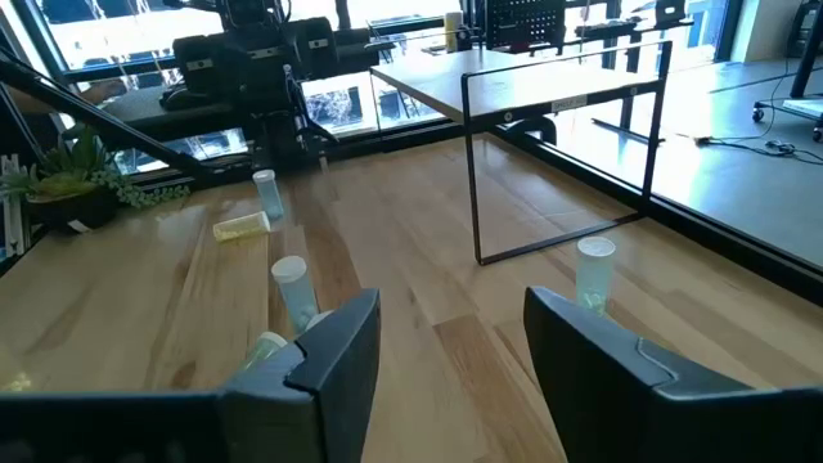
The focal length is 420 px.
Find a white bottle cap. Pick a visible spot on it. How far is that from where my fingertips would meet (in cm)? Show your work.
Where the fingertips would meet: pixel (460, 302), depth ~ 10.9 cm
White bottle cap: pixel (289, 268), depth ~ 33.2 cm
Ahead = object depth - fingertip depth = 33.2 - 10.9 = 22.3 cm
Right of the fingertips ~ -11.5 cm
Down from the fingertips ~ 1.1 cm
Distance = sqrt(ahead**2 + right**2 + down**2) = sqrt(22.3**2 + (-11.5)**2 + 1.1**2) = 25.1 cm
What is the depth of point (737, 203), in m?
2.09
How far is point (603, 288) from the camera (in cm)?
31.6
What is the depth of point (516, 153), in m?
0.67
